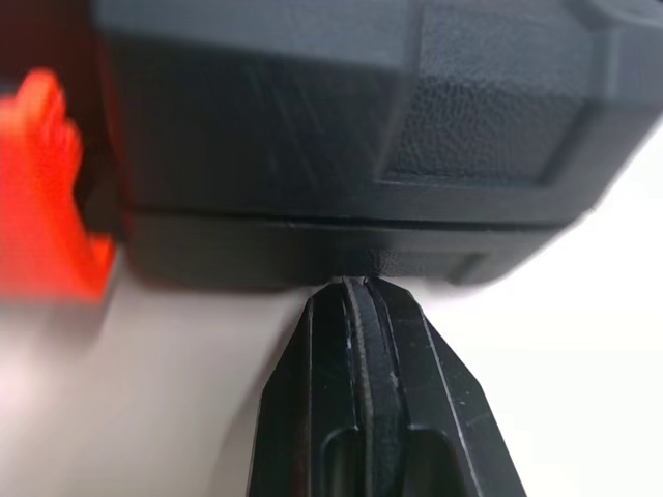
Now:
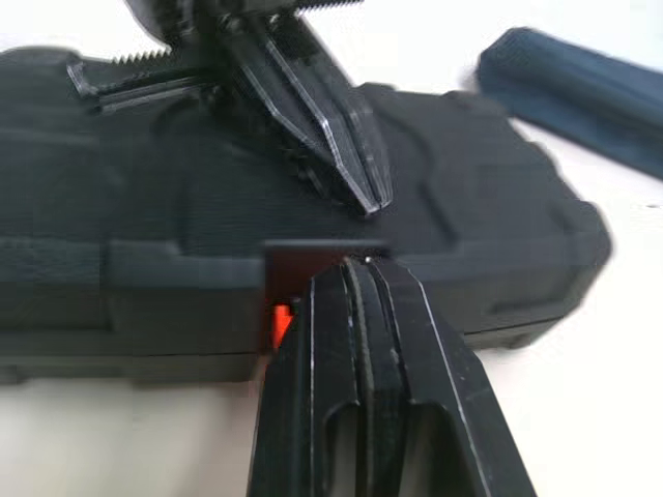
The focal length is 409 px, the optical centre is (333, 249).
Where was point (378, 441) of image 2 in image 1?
on the gripper
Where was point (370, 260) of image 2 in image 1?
on the gripper
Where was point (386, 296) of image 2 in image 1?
on the gripper
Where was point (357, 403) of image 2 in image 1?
on the gripper
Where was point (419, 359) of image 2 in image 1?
on the gripper
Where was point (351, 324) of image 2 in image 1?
on the gripper
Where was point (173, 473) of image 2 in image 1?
out of view
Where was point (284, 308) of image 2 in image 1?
moved
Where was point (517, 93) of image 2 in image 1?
out of view
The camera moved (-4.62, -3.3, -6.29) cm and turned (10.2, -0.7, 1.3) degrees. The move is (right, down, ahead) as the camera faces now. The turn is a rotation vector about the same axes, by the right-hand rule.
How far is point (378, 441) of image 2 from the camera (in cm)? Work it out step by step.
In image 1: it moves with the camera, so can't triangulate
Estimated depth ~ 5.6 cm
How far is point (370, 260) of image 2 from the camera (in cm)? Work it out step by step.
In image 1: it moves with the camera, so can't triangulate
Estimated depth ~ 8.4 cm
